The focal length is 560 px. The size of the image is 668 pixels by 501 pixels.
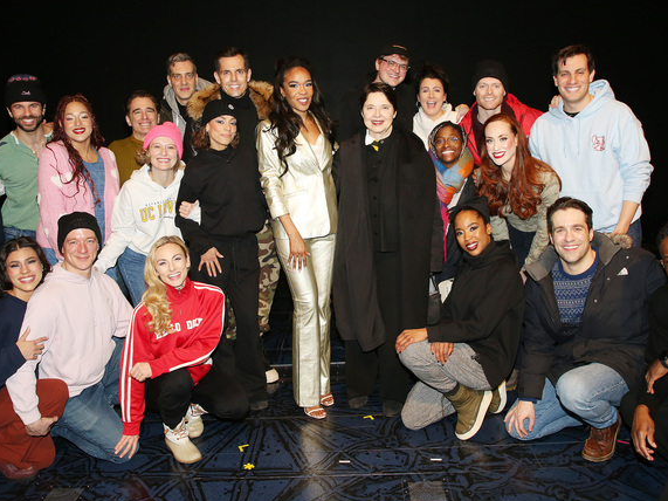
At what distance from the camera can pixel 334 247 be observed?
113 inches

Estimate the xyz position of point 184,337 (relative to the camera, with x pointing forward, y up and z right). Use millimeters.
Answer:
(2583, -403, -691)

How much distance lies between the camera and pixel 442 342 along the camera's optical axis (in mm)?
2574

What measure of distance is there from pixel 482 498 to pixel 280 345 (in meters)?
2.06

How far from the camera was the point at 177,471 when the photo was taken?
244 cm

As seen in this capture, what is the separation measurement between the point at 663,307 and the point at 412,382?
1.45 m

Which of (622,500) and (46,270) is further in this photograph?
(46,270)

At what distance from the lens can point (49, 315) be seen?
243 centimetres

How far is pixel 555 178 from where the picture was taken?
2.76m

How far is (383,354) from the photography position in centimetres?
293

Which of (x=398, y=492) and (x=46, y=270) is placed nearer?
(x=398, y=492)

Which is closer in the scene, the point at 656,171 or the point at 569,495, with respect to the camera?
the point at 569,495

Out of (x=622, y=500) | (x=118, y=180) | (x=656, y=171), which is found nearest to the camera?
(x=622, y=500)

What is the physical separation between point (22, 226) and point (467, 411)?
2525 mm

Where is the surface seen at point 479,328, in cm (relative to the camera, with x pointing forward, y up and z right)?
(254, -36, 67)

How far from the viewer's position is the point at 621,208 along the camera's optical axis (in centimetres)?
276

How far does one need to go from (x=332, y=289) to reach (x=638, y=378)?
1462 millimetres

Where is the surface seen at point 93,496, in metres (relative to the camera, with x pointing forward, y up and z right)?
(2.27, -1.00, -0.98)

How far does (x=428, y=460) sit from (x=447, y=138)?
61.1 inches

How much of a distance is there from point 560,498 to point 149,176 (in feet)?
7.90

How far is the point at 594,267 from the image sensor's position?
246 cm

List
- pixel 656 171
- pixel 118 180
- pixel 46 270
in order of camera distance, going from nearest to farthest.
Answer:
pixel 46 270
pixel 118 180
pixel 656 171

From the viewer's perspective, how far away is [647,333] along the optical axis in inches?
94.8
